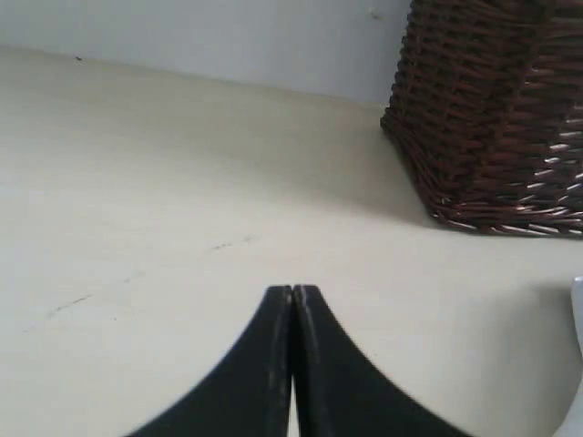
If I'm looking through this camera, how far away is the basket seen at [496, 109] in m? Just the number.
0.381
